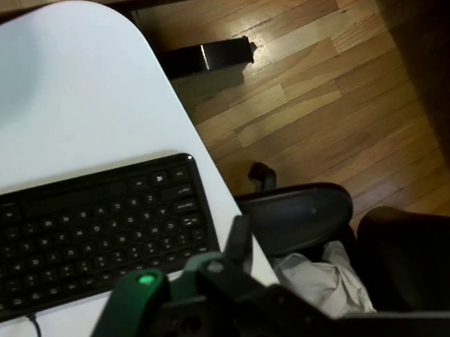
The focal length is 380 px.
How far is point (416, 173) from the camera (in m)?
1.388
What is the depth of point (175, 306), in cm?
10.9
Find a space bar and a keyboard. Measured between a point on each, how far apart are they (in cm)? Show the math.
Space bar: at (39, 207), depth ≈ 43.5 cm
Keyboard: at (44, 242), depth ≈ 43.5 cm
Offset across the image ≈ 4.0 cm
Depth offset = 43.5 - 43.5 = 0.0 cm
Distance = sqrt(offset across the image^2 + depth offset^2) = sqrt(4.0^2 + 0.0^2) = 4.0 cm
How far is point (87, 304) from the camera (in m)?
0.466
